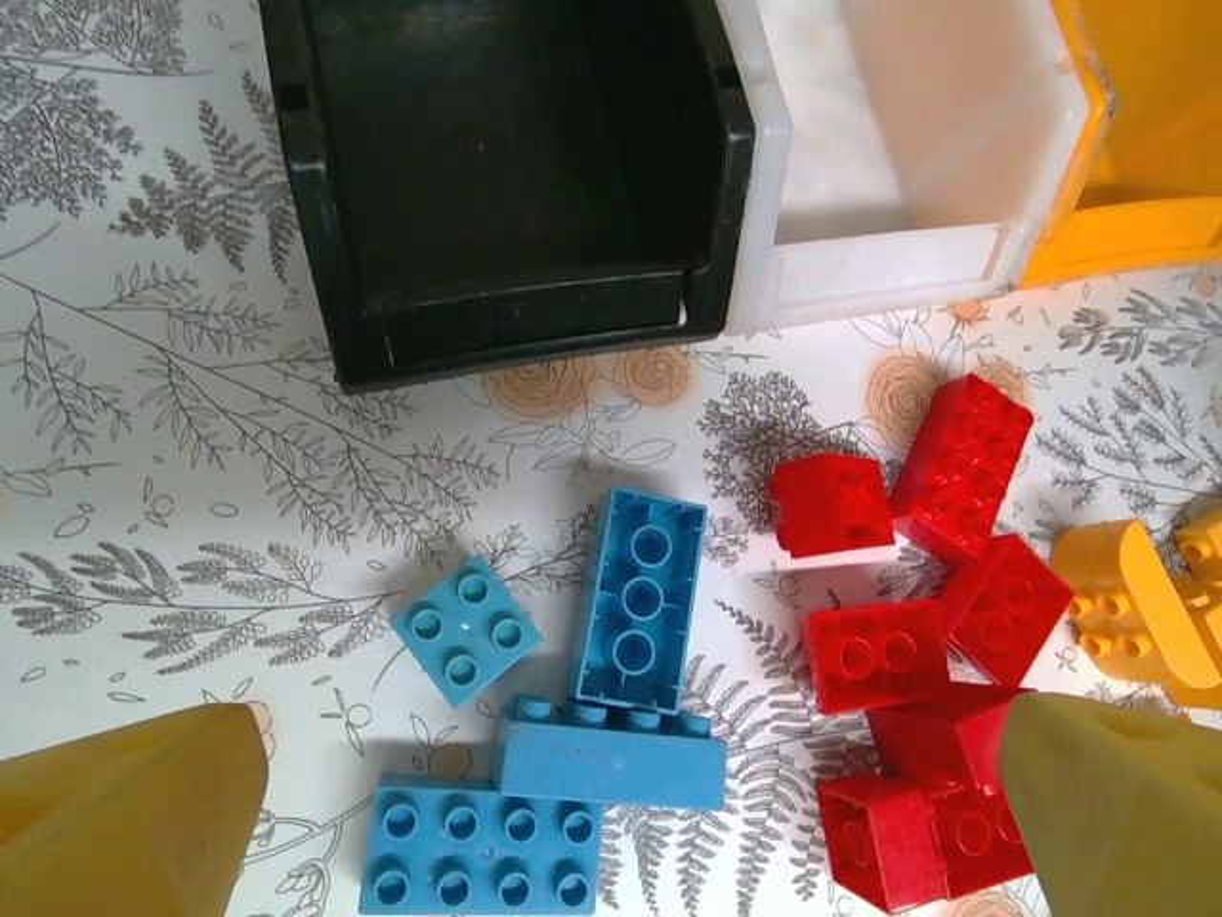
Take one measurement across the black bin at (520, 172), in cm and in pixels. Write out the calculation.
Real size ≈ 12.0 cm
Edges: (295, 198), (754, 128)
Size in pixels = √((754 − 295)² + (198 − 128)²) = 464 px
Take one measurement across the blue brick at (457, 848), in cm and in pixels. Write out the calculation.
Real size ≈ 6.2 cm
Edges: (370, 844), (597, 856)
Size in pixels = √((597 − 370)² + (856 − 844)²) = 227 px
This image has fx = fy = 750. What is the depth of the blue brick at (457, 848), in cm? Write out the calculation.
Distance = focal length × real size / size in pixels = 750 × 6.2 / 227 = 20.5 cm
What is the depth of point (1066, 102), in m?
0.24
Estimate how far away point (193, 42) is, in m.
0.25
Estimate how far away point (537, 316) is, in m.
0.22
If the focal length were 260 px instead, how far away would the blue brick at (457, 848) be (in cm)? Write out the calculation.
Distance = focal length × real size / size in pixels = 260 × 6.2 / 227 = 7.1 cm
